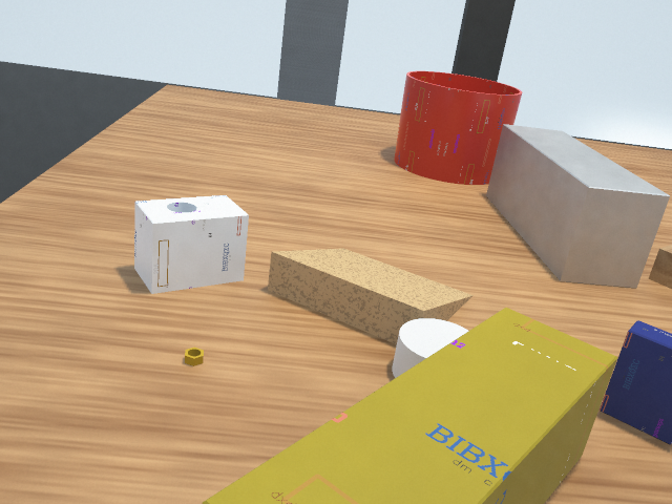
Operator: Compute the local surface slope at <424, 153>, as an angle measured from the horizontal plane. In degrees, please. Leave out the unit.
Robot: 88
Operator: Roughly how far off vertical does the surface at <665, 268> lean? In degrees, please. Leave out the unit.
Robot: 0
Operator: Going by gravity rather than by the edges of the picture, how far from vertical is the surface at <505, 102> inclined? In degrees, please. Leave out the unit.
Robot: 1
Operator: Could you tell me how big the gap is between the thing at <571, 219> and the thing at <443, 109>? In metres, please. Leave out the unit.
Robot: 0.04
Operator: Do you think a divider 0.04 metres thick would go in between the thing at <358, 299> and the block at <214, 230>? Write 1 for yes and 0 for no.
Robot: 0
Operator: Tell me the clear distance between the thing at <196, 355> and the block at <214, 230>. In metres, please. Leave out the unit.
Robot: 0.07
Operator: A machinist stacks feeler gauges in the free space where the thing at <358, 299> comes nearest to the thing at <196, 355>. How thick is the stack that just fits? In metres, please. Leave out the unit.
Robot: 0.09
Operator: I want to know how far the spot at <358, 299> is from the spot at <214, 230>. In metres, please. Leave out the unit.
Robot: 0.10
